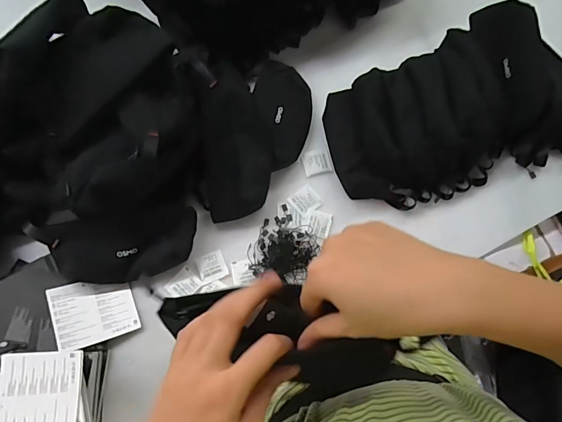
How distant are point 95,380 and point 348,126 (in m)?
0.50

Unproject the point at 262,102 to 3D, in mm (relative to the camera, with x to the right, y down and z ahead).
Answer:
(-27, -163, 607)

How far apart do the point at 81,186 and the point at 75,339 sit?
0.666 feet

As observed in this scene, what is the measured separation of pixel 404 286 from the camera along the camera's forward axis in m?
0.24

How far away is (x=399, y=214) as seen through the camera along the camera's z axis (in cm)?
57.9

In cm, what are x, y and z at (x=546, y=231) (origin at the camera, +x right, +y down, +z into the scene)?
(40.6, 3.2, 57.5)

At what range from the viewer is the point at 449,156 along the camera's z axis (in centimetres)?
55.3

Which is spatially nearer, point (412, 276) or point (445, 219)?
point (412, 276)

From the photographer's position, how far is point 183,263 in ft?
1.89

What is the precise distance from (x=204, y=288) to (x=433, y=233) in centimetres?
34.1

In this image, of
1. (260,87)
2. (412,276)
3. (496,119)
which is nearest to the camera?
(412,276)

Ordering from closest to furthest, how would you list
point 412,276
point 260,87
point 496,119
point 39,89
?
point 412,276 < point 39,89 < point 496,119 < point 260,87

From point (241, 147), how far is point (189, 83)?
0.11 meters

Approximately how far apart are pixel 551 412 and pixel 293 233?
24.00 inches

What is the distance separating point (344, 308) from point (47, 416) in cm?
39.4

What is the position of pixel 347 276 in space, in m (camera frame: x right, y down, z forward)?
(0.043, 0.043, 0.249)

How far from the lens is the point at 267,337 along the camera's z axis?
0.869 feet

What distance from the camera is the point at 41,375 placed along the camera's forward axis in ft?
1.49

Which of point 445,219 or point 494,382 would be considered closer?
point 445,219

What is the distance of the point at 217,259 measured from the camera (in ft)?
1.89

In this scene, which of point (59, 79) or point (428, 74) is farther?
point (428, 74)

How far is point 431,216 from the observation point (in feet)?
1.89

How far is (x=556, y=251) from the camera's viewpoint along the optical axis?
1.850 feet
